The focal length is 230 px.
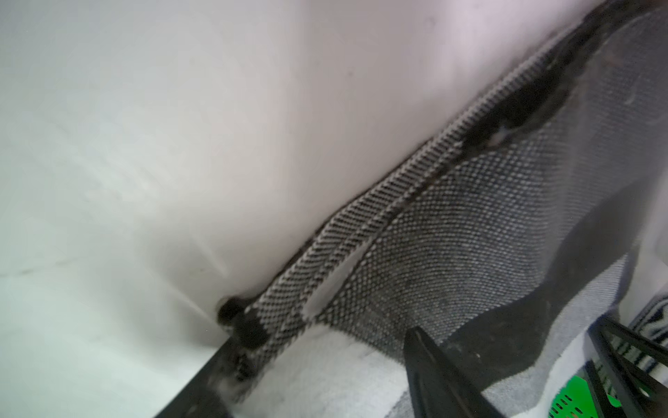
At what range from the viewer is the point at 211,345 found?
0.088 meters

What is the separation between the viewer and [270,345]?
7.8 centimetres

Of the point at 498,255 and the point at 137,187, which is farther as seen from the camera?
the point at 498,255

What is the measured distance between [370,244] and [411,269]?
0.76 inches

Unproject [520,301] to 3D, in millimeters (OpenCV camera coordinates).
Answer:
(94, 44, 115)

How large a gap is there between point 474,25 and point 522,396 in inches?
8.78

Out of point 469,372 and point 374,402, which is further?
point 469,372

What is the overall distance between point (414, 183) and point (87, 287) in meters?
0.104

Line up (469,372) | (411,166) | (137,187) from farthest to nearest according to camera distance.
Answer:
(469,372) → (411,166) → (137,187)

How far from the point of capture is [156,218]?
66 millimetres

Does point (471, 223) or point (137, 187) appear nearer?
point (137, 187)

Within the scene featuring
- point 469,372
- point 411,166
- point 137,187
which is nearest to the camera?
point 137,187

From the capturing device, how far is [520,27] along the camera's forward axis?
0.086m

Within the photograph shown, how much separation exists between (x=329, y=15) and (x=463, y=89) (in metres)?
0.056

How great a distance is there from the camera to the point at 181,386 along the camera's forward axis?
0.090m

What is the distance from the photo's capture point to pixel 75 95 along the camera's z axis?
0.050 m

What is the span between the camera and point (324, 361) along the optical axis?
0.277 ft

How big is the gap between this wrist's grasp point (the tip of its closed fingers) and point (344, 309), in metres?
0.022

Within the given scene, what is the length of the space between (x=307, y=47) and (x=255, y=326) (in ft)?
0.266

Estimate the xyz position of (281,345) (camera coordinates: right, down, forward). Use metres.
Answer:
(-0.017, 0.044, 0.079)

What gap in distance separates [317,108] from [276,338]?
0.234ft

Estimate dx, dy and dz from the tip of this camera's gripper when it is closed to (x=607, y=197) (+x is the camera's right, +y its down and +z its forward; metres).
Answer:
(0.137, -0.055, 0.020)

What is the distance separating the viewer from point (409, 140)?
8.8cm

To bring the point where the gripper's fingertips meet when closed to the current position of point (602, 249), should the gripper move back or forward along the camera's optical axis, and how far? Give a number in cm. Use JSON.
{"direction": "forward", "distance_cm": 4.6}

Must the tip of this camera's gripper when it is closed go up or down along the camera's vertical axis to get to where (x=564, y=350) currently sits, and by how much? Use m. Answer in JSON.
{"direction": "down", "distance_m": 0.060}

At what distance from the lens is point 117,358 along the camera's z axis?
7.7cm

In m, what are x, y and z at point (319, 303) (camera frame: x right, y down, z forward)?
(-0.004, 0.031, 0.080)
